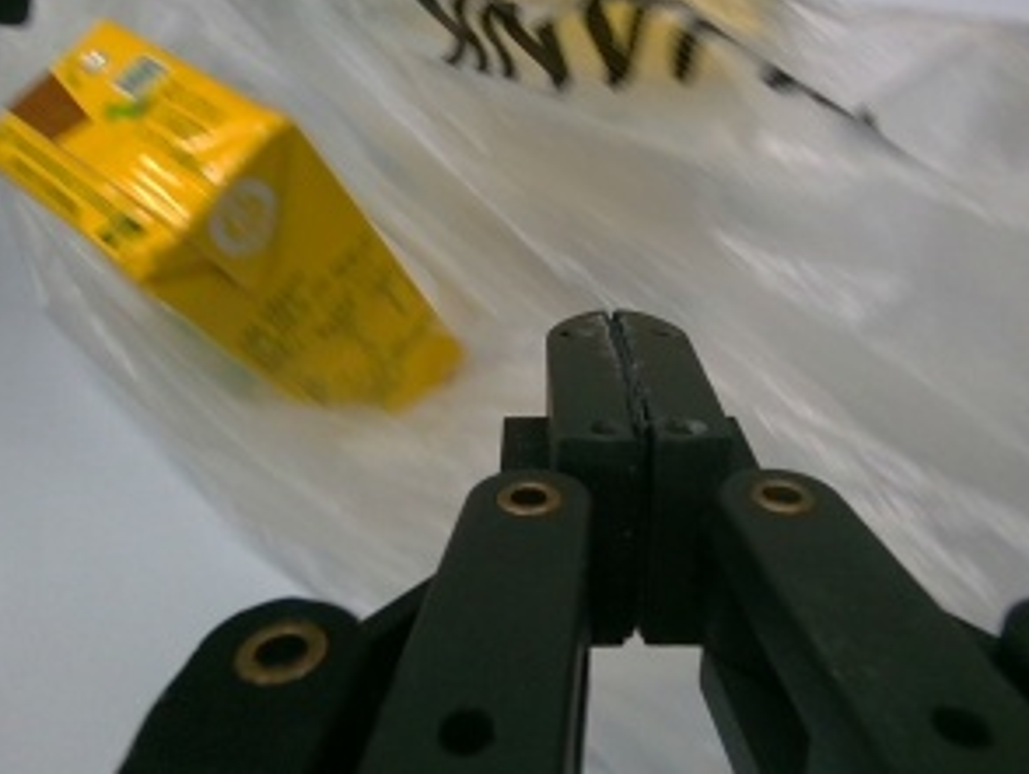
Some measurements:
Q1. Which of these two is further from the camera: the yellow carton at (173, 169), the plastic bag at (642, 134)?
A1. Farther: the plastic bag

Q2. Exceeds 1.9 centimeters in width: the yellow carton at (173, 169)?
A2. Yes.

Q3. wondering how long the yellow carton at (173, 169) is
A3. Looks like 11.3 centimeters.

